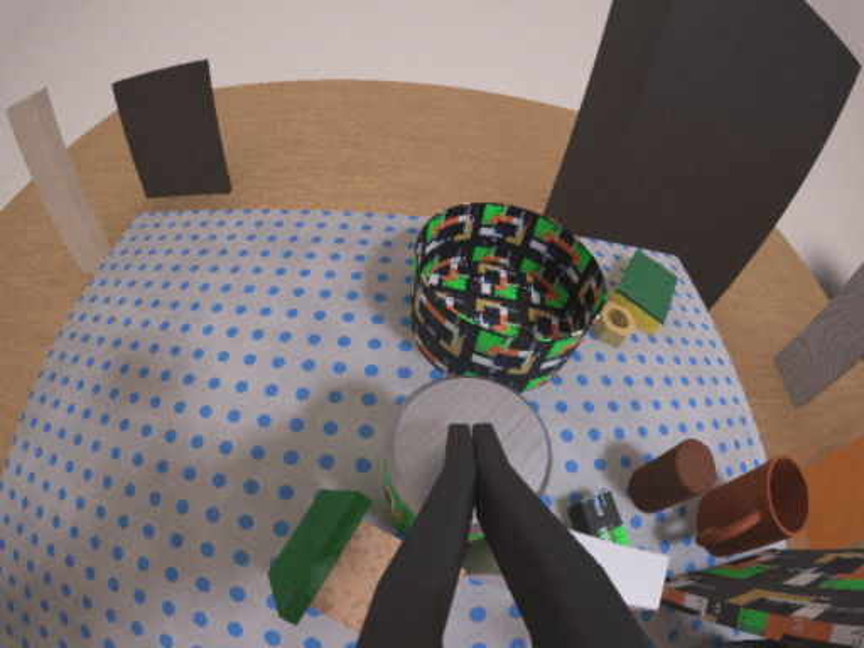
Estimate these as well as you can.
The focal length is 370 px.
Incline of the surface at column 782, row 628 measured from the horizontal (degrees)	90
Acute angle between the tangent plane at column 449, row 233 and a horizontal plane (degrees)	90
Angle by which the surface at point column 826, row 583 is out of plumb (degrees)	16
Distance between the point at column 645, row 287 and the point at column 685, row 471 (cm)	22.2
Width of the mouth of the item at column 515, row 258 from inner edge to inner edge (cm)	15.3
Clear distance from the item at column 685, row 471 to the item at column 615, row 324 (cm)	12.1
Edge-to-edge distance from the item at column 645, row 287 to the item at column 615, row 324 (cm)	1.1
